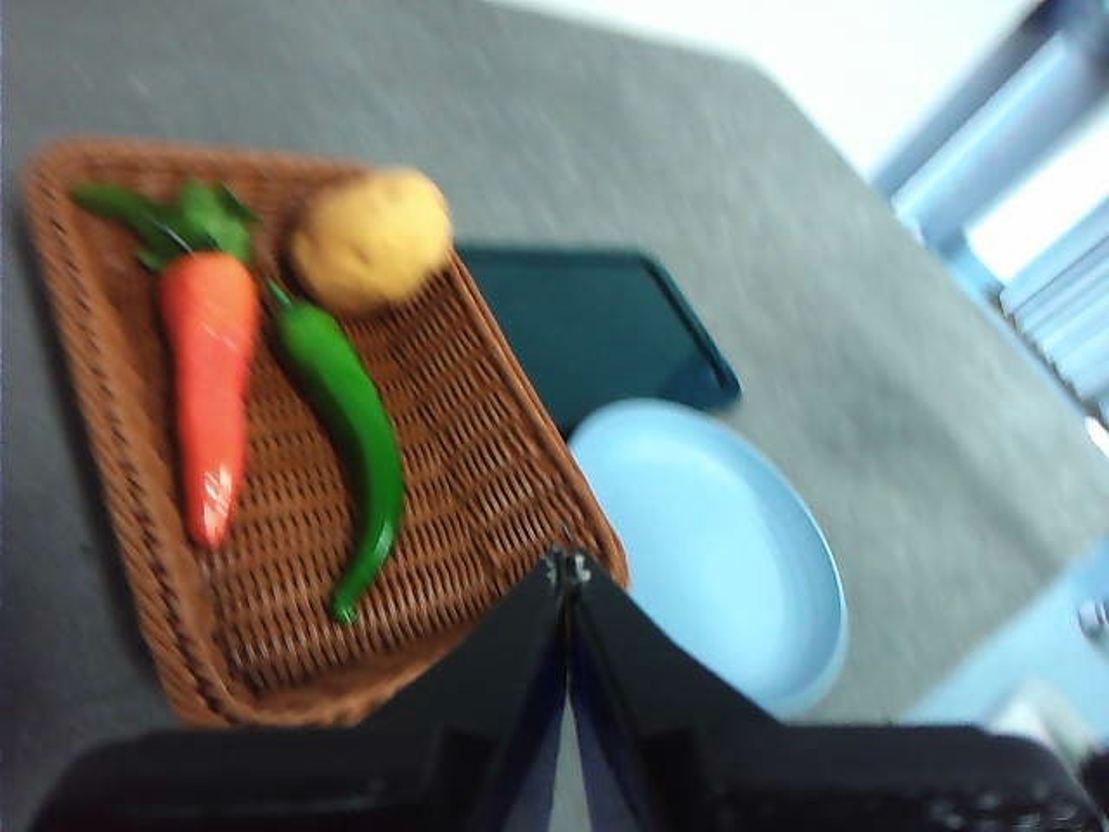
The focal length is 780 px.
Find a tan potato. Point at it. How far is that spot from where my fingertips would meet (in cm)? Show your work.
Where the fingertips would meet: at (567, 576), depth ≈ 13.3 cm
Tan potato: at (368, 236), depth ≈ 39.0 cm
Ahead = object depth - fingertip depth = 39.0 - 13.3 = 25.7 cm
Right of the fingertips ≈ -9.8 cm
Down from the fingertips ≈ -11.6 cm
Distance = sqrt(ahead^2 + right^2 + down^2) = sqrt(25.7^2 + (-9.8)^2 + (-11.6)^2) = 29.9 cm
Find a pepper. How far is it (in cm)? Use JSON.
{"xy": [354, 442], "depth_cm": 36.6}
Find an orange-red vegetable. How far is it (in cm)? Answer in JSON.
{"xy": [212, 382], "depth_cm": 34.2}
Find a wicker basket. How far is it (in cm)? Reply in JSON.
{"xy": [477, 425], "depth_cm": 40.4}
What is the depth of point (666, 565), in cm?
46.1
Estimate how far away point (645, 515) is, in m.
0.48
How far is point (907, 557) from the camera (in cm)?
58.8
